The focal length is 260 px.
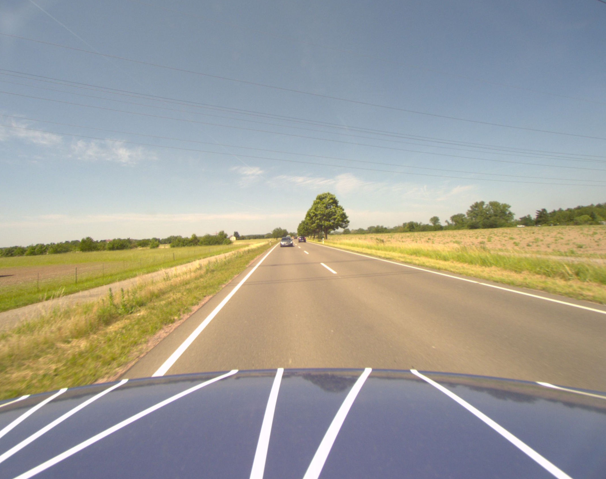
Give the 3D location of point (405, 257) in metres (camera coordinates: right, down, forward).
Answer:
(6.23, 1.11, 16.64)

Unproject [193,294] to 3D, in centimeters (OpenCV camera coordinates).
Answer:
(-348, 172, 787)

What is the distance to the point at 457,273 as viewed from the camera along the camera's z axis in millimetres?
10397

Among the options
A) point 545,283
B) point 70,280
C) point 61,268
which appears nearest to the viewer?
point 545,283

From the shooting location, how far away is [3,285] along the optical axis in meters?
17.6

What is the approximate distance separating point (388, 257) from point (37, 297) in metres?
19.8

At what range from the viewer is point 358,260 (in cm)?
1657

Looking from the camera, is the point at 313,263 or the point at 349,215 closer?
the point at 313,263

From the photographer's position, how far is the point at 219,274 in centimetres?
1234

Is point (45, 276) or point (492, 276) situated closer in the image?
point (492, 276)

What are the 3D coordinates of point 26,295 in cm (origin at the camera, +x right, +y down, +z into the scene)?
(-1461, 292, 1244)

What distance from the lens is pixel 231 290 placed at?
798 centimetres

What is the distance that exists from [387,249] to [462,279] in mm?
11833

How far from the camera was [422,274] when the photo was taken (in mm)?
10650

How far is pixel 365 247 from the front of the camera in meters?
26.4

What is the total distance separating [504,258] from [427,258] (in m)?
3.46

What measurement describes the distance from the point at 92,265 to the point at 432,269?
38235 mm

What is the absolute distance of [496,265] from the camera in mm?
10956

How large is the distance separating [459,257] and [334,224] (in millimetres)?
51273

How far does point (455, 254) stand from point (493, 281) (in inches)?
203

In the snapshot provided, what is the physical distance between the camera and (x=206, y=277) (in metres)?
11.6

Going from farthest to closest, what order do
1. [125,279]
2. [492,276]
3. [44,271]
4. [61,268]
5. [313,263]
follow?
[61,268] > [44,271] > [125,279] > [313,263] > [492,276]
